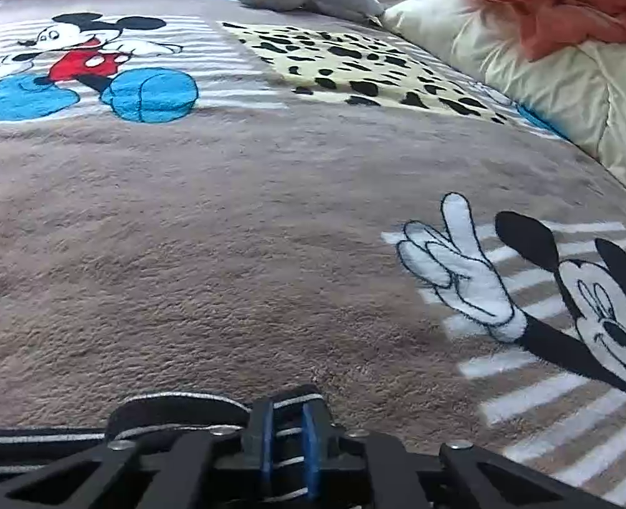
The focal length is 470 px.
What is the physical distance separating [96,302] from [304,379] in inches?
3.46

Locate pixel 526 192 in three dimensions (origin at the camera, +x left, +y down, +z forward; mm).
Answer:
(-174, -53, 350)

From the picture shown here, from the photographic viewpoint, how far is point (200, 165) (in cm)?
26.0

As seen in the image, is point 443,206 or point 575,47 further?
point 575,47

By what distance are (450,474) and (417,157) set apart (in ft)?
0.942

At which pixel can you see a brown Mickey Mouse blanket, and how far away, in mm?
(154,252), 198 mm

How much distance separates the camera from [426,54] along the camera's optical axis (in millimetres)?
645

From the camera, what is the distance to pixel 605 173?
46.1cm

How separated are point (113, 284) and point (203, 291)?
0.125 ft

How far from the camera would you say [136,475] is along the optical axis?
0.250 ft

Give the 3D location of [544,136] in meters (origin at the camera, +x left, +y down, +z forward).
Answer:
(-0.269, -0.142, 0.483)

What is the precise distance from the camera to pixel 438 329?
0.208m

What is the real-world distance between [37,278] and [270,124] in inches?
7.88

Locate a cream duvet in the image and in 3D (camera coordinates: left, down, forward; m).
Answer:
[621, 103], at (-0.381, -0.196, 0.460)

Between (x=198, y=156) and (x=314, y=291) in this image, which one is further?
(x=198, y=156)

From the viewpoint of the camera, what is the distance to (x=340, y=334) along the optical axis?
0.626ft

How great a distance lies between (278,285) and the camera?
20.3cm

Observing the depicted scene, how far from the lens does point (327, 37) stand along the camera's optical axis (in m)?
0.574

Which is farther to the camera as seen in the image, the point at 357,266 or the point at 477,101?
the point at 477,101
